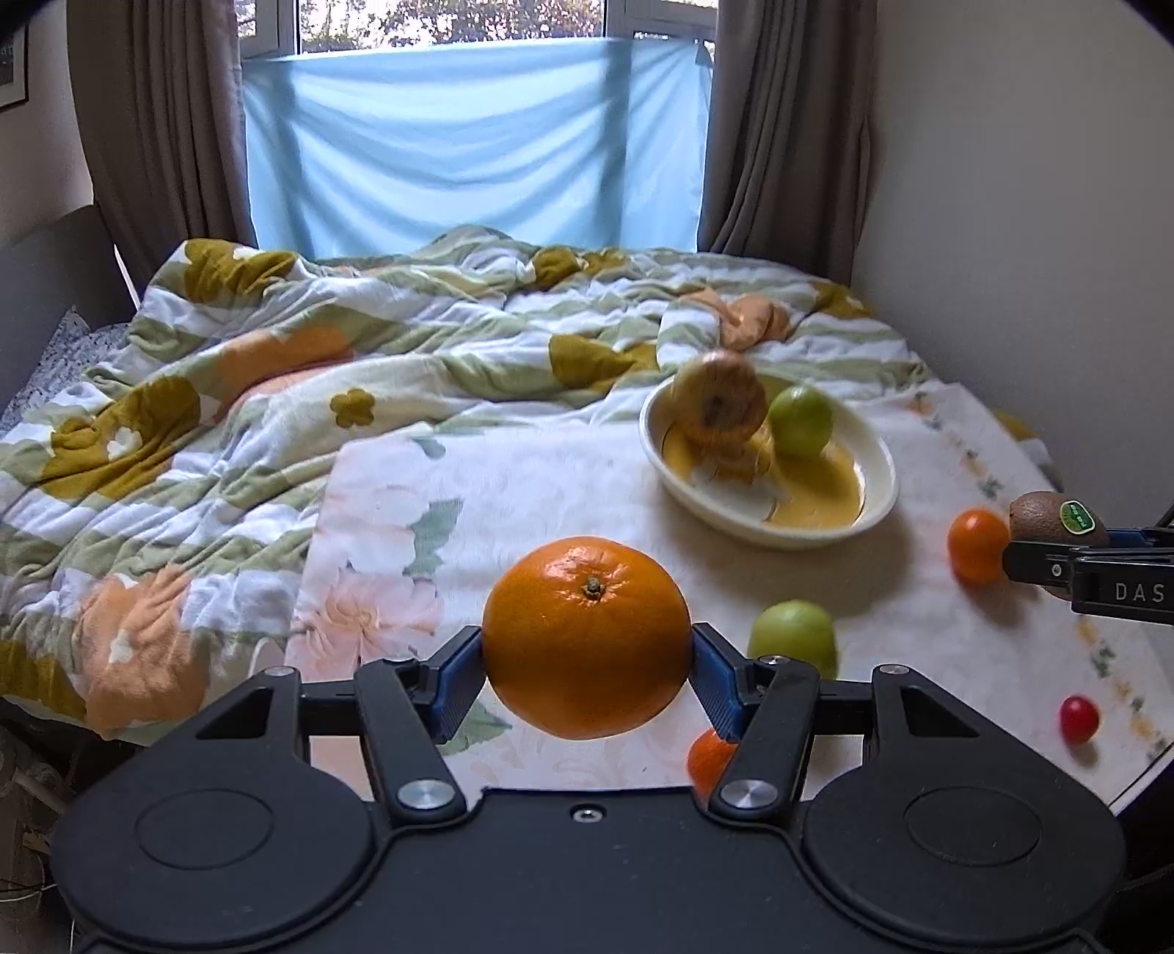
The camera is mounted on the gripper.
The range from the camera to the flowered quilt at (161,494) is sixty-one centimetres.
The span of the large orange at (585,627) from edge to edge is five centimetres.
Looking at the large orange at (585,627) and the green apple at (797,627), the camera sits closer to the large orange.
